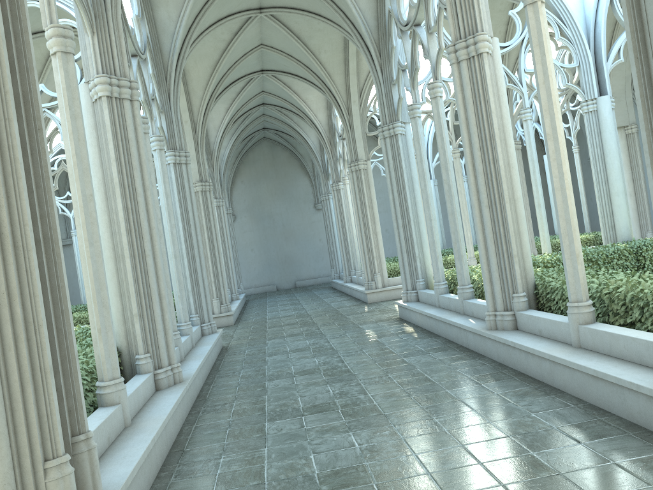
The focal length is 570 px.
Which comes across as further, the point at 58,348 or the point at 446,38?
the point at 446,38

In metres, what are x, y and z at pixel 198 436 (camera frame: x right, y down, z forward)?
(-1.30, 1.95, 5.74)

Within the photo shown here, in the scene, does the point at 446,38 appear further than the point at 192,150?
No

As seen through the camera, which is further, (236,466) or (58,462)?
(236,466)

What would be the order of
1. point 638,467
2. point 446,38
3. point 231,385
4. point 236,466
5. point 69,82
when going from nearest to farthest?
point 638,467, point 236,466, point 69,82, point 231,385, point 446,38

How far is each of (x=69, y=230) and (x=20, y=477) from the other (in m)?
27.3

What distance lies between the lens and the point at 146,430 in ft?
16.2

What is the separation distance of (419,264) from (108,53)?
714 cm

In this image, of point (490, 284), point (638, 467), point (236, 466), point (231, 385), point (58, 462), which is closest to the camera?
point (58, 462)

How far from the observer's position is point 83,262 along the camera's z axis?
517 centimetres

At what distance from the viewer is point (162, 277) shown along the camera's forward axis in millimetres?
6856

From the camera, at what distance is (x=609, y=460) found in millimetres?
3822

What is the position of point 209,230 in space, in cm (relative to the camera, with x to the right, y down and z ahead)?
(-327, -40, 1582)

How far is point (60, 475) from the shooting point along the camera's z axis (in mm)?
2997

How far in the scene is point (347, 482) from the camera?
4.10 meters

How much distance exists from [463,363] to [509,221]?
188 centimetres

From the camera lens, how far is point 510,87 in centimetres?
1216

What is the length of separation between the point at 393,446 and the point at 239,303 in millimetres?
14673

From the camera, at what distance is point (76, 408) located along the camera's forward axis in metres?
3.43

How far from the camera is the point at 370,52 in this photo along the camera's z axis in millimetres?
11892

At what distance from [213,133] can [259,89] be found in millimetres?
2326

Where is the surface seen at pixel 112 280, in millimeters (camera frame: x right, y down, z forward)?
(-2535, 419, 6700)

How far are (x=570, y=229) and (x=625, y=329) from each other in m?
1.09
